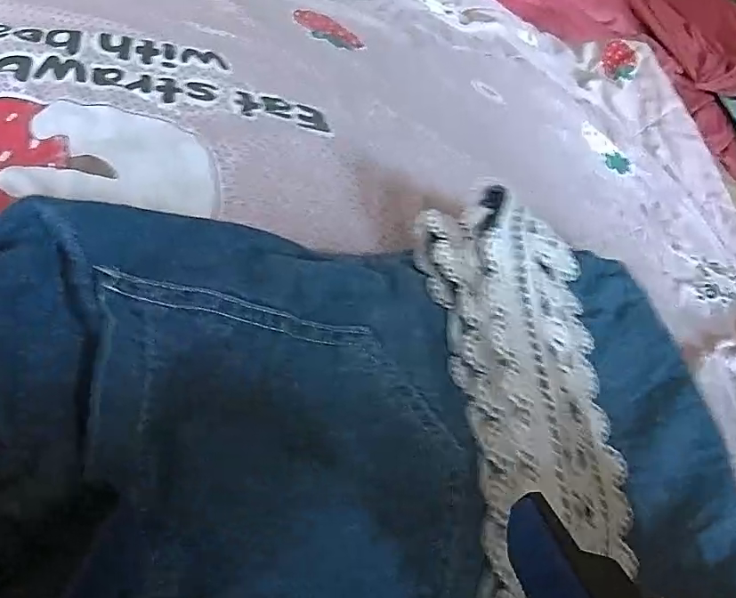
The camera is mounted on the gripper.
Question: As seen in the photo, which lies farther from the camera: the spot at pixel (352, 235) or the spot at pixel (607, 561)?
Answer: The spot at pixel (352, 235) is further.

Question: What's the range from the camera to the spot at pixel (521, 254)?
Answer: The depth is 8.6 inches.

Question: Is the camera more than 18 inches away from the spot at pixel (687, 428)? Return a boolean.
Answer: False

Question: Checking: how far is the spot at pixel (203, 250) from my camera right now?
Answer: I'd say 5.9 inches.

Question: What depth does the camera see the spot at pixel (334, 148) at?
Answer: About 10.9 inches.

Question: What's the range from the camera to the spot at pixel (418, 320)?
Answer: 7.5 inches or so.

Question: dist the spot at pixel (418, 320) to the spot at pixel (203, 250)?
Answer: It comes to 3.1 inches.

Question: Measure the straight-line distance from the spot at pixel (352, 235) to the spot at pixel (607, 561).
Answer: Close to 7.0 inches.

